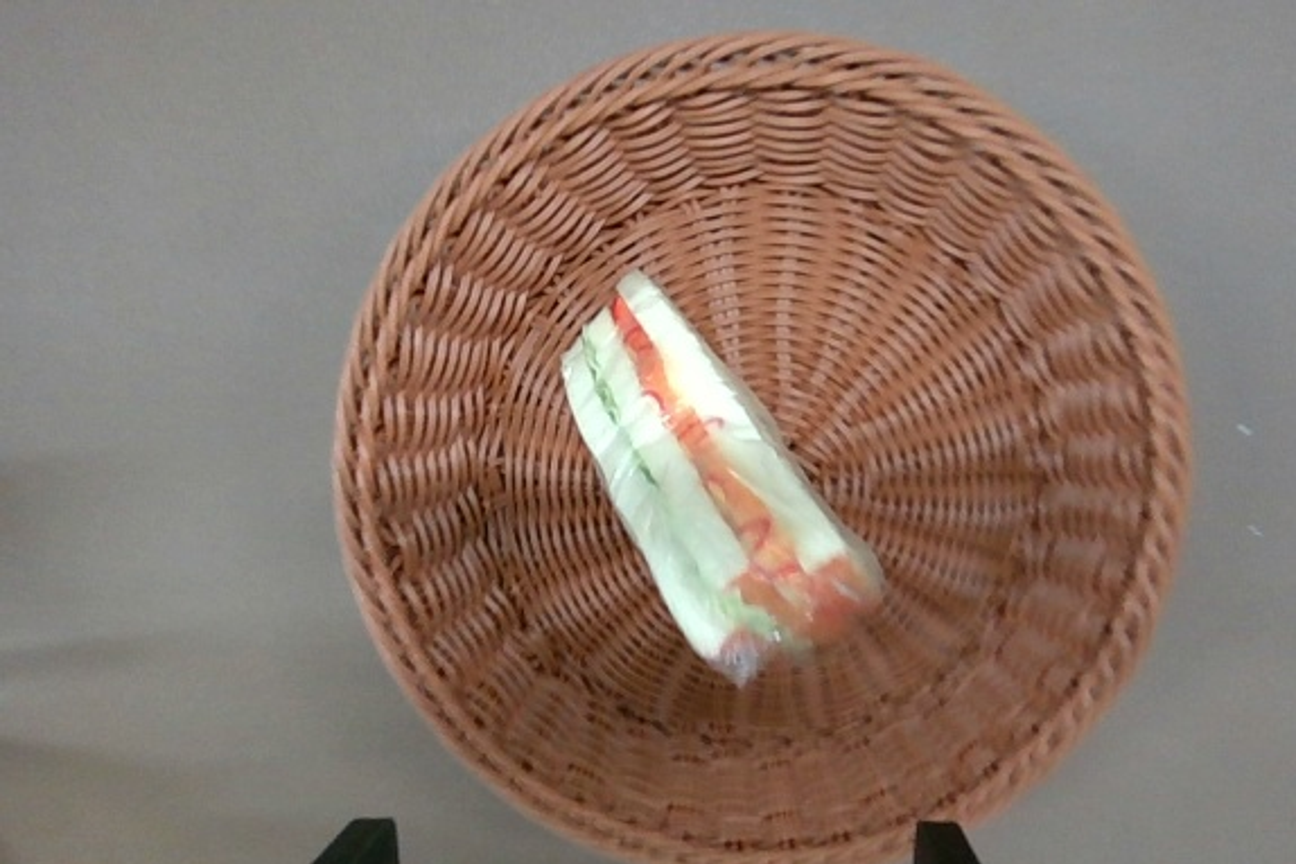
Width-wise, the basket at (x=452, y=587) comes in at 0.29 m.
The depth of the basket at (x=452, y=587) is 0.33 m.
